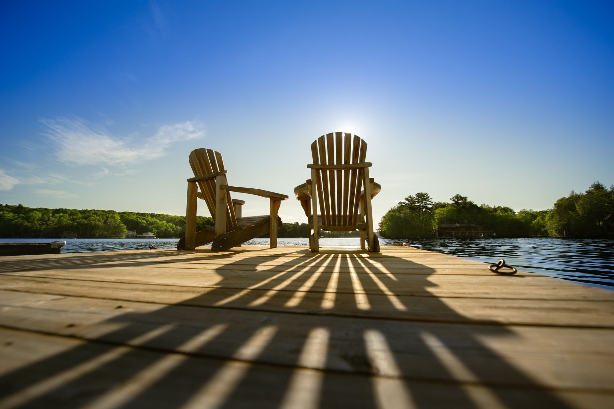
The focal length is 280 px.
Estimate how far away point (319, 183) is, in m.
2.19
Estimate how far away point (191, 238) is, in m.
2.45
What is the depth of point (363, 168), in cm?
214.0
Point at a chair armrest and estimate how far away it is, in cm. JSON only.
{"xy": [255, 192], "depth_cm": 237.6}
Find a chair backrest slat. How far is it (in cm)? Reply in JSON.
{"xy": [338, 181], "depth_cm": 222.8}
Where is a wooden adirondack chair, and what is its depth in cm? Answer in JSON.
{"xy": [339, 190], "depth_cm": 225.0}
